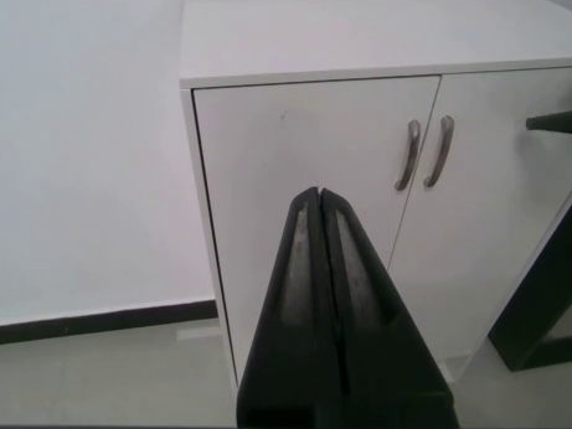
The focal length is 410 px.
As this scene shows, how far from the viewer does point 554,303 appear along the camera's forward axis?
0.84 meters

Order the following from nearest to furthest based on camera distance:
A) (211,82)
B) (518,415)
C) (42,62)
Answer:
1. (211,82)
2. (42,62)
3. (518,415)

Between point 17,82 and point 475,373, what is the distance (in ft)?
3.78

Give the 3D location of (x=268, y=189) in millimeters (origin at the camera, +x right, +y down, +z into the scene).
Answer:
(-20, -29, 466)

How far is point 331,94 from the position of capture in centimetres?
40.4

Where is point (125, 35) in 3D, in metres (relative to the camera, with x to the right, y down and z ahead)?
(-0.240, -0.269, 0.615)

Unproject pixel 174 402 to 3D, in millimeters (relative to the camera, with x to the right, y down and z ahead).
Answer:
(-259, 436, 940)

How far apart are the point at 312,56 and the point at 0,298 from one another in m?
0.93

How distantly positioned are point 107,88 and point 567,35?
2.126 ft

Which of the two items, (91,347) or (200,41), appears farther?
(91,347)

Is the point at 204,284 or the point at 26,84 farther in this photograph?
the point at 204,284

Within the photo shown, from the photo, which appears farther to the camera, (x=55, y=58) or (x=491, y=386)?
(x=491, y=386)

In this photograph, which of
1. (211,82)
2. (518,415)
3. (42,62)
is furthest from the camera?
(518,415)

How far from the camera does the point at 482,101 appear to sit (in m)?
0.45

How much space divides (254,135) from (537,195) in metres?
0.42

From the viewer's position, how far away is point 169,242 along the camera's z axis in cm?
89.8

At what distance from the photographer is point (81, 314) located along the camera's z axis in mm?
1007

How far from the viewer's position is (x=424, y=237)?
589 millimetres

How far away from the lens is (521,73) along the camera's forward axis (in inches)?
17.15

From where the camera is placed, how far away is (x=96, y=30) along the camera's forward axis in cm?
60.5

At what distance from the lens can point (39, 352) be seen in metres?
1.01

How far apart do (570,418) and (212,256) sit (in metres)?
1.00

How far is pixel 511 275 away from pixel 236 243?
501mm
